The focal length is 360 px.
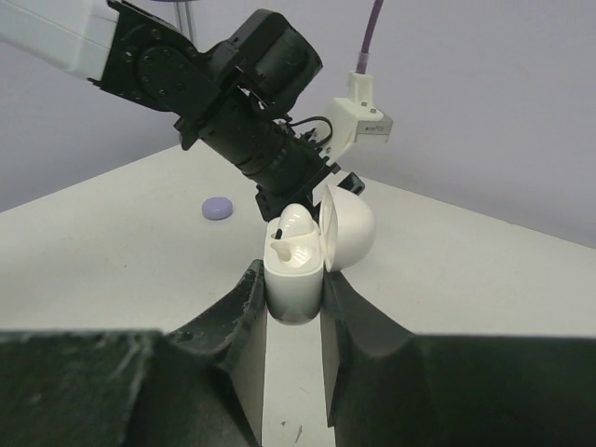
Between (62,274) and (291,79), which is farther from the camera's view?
(62,274)

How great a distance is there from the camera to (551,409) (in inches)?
1.17

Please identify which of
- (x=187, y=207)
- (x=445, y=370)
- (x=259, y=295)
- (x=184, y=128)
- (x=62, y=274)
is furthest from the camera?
(x=187, y=207)

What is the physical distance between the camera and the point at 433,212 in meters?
0.604

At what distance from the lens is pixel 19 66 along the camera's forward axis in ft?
2.034

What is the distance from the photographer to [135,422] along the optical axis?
0.035 meters

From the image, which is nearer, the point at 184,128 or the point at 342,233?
the point at 342,233

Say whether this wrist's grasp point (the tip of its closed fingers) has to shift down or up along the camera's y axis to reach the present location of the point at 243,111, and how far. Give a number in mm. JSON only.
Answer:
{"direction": "up", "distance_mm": 112}

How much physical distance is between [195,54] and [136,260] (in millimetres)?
328

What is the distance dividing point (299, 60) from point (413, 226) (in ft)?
1.174

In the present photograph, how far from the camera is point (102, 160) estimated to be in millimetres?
796

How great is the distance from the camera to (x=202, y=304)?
0.431 meters

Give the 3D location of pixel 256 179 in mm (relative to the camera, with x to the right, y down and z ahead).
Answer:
(-41, -44, 344)

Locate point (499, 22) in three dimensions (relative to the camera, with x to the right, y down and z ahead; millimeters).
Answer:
(275, -280, 493)

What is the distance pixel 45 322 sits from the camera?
40.7 centimetres

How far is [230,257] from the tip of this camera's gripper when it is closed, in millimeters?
368

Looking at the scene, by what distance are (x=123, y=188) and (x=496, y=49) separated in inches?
25.67

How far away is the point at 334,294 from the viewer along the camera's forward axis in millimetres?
107

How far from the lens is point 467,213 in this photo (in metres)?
0.601

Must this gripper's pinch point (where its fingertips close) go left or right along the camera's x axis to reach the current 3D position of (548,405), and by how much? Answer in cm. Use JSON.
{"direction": "right", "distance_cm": 2.2}

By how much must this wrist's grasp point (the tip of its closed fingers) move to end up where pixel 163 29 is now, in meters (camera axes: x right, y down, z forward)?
(-0.092, -0.152, 0.096)

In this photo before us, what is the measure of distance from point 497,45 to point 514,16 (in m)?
0.037

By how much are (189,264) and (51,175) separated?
1.457 ft

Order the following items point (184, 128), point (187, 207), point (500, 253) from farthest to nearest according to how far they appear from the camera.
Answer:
1. point (187, 207)
2. point (500, 253)
3. point (184, 128)

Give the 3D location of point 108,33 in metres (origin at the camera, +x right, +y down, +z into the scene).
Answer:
(-0.124, -0.124, 0.232)

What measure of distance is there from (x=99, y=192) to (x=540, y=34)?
73.4 centimetres

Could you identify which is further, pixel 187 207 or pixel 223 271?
pixel 187 207
